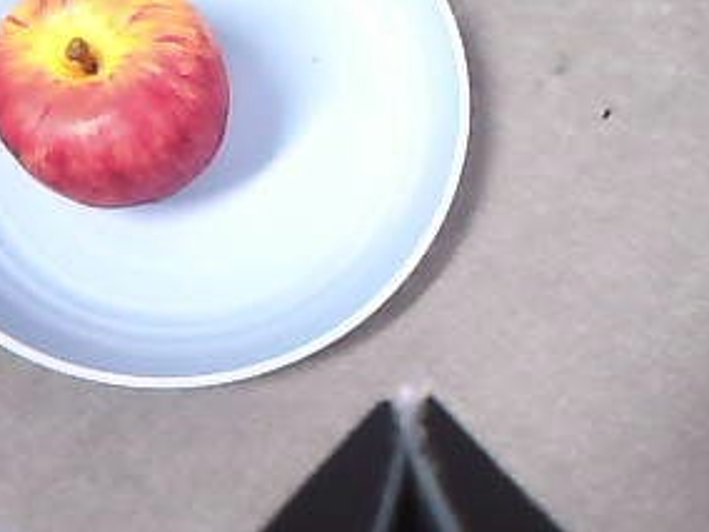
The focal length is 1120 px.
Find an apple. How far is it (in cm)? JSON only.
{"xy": [106, 81], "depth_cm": 32.9}
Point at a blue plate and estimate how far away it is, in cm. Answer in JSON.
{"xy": [320, 141], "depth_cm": 40.5}
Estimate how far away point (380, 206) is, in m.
0.399
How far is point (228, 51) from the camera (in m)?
0.411
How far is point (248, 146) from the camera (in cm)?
40.2
